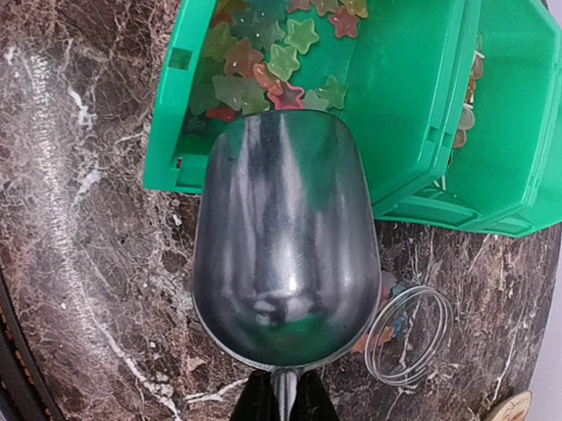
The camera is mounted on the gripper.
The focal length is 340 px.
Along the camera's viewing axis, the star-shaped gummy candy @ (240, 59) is 163 mm out.
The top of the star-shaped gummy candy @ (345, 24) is 54 mm above the countertop.
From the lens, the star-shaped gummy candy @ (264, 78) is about 172 mm away.
